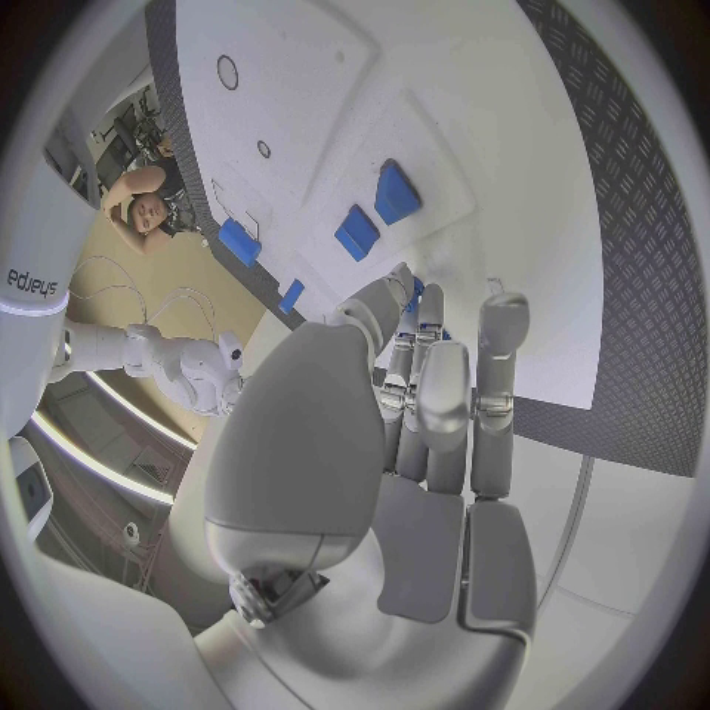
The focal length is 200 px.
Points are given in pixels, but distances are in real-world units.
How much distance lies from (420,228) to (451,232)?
0.057ft

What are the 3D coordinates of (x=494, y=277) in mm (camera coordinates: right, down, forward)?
(79, -37, 98)

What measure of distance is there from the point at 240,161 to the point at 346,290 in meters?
0.15

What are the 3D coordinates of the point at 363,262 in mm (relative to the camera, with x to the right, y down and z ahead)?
(3, -59, 152)

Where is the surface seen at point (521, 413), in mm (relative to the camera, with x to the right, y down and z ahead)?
(207, 58, 203)

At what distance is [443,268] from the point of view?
0.383 ft

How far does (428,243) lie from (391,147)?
5.1 centimetres

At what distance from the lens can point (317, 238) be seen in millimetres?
166

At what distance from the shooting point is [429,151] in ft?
0.22

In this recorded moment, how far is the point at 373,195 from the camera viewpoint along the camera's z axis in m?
0.10

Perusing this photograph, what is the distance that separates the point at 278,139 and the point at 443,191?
0.11 meters

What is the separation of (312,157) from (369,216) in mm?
46

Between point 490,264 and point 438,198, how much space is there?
0.139ft

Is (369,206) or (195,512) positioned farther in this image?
(195,512)

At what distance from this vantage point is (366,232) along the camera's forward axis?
112 millimetres

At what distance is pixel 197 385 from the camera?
293 millimetres

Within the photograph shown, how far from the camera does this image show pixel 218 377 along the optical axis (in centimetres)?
29.9

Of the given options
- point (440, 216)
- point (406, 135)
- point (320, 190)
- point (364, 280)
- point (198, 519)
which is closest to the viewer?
point (406, 135)

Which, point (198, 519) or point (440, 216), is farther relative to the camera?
point (198, 519)

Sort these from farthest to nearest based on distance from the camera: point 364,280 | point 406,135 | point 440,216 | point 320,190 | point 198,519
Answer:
point 198,519 > point 364,280 > point 320,190 > point 440,216 > point 406,135

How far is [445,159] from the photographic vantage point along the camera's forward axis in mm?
66

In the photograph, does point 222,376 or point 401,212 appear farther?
point 222,376

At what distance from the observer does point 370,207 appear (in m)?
0.11
